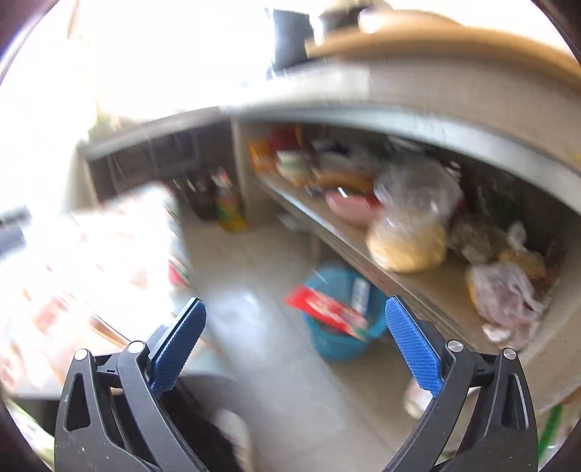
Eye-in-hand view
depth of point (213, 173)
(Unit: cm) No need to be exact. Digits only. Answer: 154
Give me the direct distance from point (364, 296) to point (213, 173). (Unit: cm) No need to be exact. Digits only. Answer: 139
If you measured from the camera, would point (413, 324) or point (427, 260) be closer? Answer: point (413, 324)
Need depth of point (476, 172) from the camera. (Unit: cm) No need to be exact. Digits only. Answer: 51
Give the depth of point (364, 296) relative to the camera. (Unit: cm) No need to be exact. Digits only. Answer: 63
